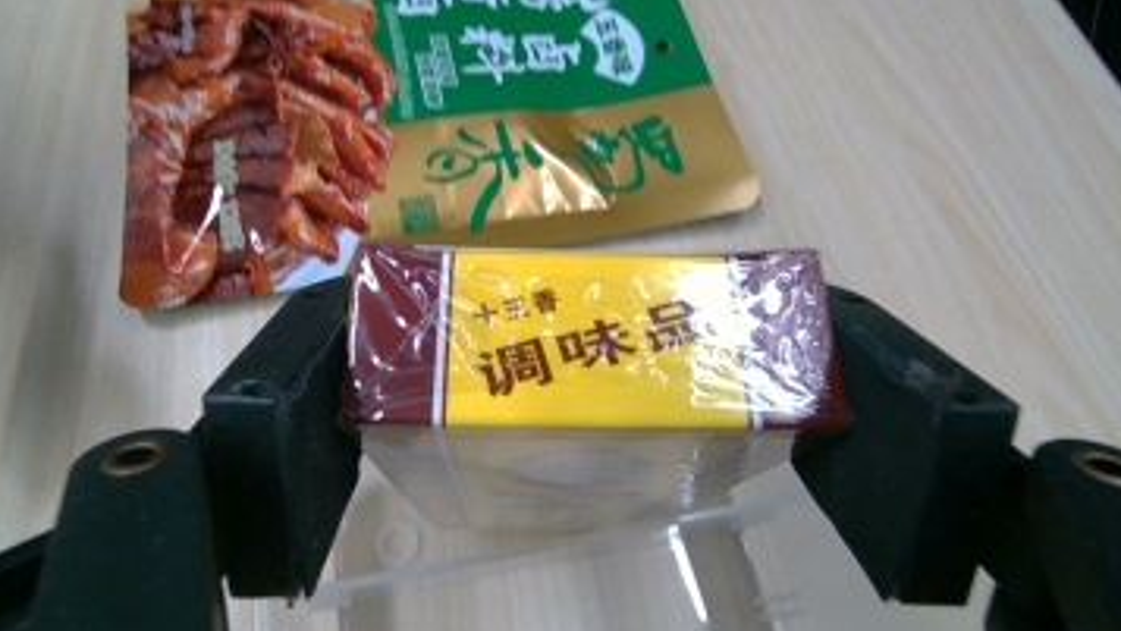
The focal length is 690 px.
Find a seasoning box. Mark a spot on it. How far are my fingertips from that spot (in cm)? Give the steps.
Where the fingertips would meet: at (558, 309), depth ≈ 11.2 cm
Seasoning box: at (585, 387), depth ≈ 7.8 cm
Ahead = object depth − fingertip depth = 7.8 − 11.2 = -3.4 cm
Right of the fingertips ≈ 0.0 cm
Down from the fingertips ≈ 0.7 cm
Total distance = √(ahead² + right² + down²) = √((-3.4)² + 0.0² + 0.7²) = 3.5 cm
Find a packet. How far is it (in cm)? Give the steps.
Pixel: (447, 95)
Edges: (129, 142), (705, 65)
Size in pixels = √((705 − 129)² + (142 − 65)²) = 581 px
True size ≈ 23.0 cm
Distance = focal length × true size / size in pixels = 690 × 23.0 / 581 = 27.3 cm
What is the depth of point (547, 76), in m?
0.28
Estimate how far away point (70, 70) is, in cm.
27.4
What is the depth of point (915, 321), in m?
0.25
